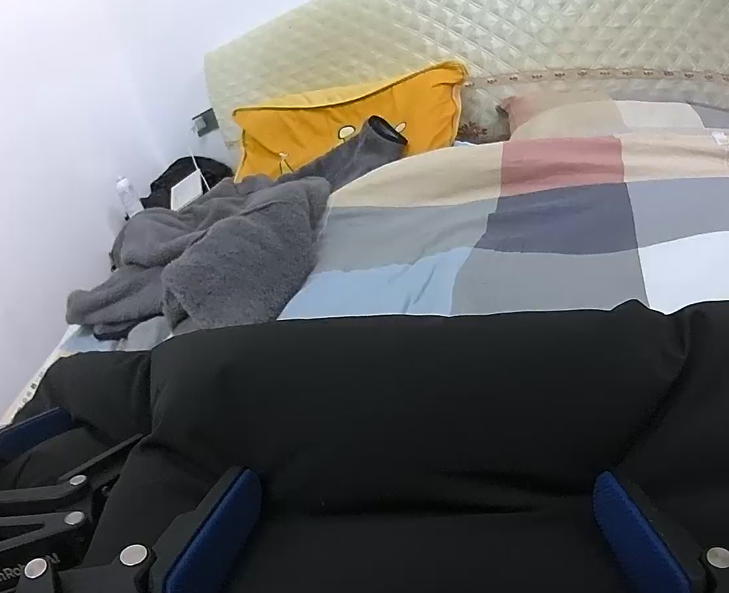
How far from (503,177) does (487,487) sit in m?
0.513

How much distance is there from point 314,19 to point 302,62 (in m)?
0.130

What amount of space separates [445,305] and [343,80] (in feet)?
2.819

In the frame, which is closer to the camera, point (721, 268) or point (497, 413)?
point (497, 413)

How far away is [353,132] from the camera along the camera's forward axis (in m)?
0.896

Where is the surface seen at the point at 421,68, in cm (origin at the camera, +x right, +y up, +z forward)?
(11.9, 57.1, 88.7)

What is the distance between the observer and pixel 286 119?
38.19 inches

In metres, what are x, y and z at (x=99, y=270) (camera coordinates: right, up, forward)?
(-0.964, 0.127, 1.244)

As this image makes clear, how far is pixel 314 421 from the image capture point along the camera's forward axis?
0.382ft

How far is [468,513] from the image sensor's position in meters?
0.101

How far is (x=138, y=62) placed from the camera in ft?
4.068

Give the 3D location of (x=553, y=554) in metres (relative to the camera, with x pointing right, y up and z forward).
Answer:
(0.049, -0.068, 0.083)

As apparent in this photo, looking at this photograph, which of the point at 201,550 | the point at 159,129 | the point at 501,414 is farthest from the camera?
the point at 159,129

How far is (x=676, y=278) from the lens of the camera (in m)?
0.291

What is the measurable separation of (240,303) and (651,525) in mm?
443

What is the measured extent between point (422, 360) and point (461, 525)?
0.164 ft

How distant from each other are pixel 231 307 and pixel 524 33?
0.865 m

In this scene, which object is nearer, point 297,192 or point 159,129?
point 297,192

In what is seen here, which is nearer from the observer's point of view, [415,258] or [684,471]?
[684,471]

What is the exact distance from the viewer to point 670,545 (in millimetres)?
56

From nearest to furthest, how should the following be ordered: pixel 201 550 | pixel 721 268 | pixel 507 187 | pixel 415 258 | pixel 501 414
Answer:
1. pixel 201 550
2. pixel 501 414
3. pixel 721 268
4. pixel 415 258
5. pixel 507 187

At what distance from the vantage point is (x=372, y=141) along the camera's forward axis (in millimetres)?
765

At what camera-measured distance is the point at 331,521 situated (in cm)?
10.6
